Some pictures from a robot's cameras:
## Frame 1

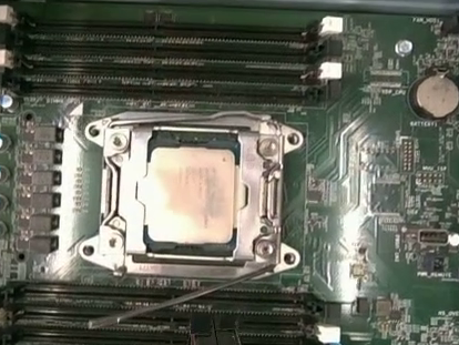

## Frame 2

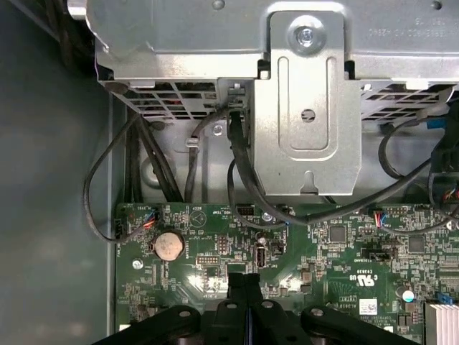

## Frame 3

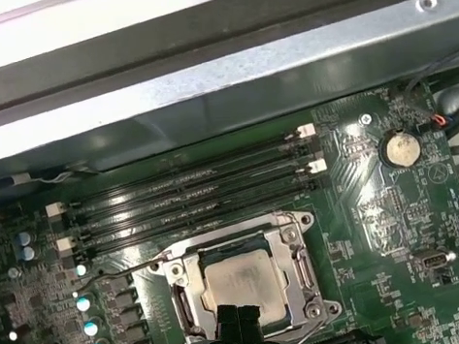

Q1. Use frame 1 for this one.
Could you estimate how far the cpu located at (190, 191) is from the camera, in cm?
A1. Roughly 19.8 cm.

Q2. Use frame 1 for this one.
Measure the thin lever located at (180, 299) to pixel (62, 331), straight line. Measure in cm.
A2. approx 5.6 cm

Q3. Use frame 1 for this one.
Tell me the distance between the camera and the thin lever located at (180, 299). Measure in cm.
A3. It's roughly 20.3 cm from the lens.

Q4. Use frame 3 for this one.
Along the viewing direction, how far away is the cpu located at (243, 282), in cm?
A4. Around 22.0 cm.

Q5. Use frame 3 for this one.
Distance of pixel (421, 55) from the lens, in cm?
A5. Close to 18.6 cm.

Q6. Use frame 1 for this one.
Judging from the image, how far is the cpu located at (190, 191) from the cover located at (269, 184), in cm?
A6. Estimated: 3.7 cm.

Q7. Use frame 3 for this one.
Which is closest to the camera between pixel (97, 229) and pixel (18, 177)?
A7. I'd say pixel (18, 177).

